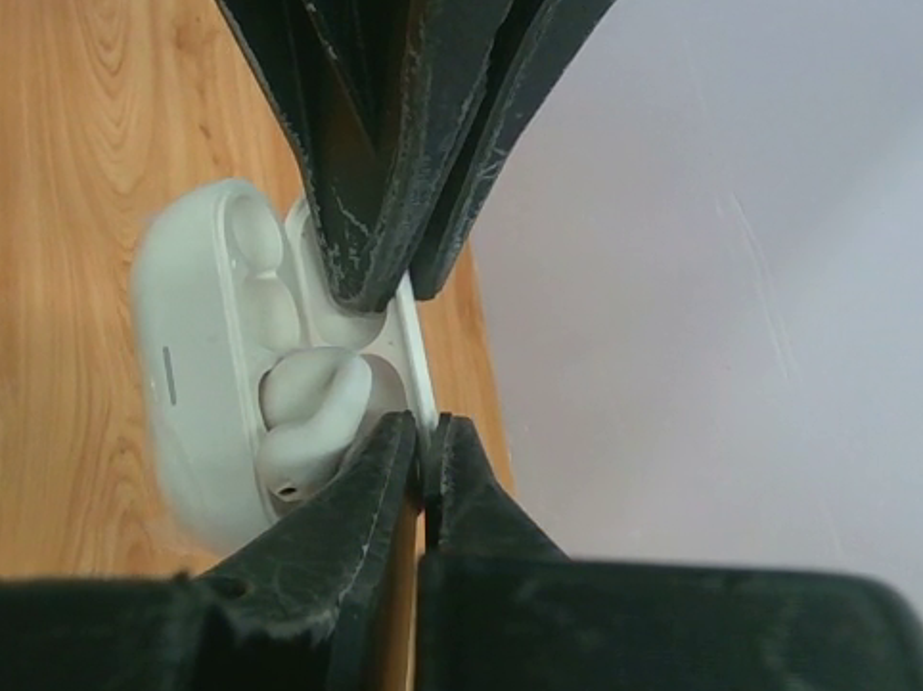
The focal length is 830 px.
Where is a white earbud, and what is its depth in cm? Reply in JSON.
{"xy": [316, 381], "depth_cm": 13.6}
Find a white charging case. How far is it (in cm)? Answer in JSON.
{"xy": [226, 286], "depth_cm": 13.4}
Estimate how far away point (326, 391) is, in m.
0.134
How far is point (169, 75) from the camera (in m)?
0.545
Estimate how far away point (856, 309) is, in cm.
51.4
